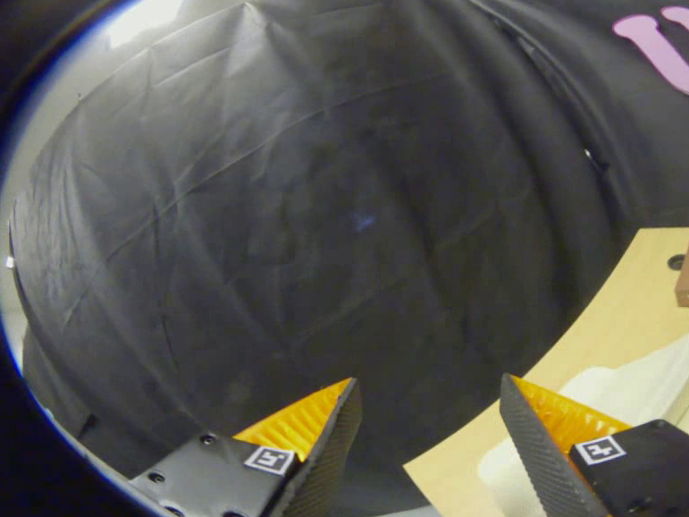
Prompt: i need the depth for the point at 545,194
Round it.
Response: 0.55 meters.

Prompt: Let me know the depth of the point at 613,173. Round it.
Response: 0.52 meters.

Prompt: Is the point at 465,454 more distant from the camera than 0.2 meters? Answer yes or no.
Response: Yes.

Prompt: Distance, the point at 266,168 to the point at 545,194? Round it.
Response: 0.61 meters.

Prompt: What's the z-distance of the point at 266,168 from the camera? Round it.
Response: 0.52 meters.

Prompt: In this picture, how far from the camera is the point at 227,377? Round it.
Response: 0.51 meters.

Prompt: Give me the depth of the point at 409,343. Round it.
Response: 0.54 meters.

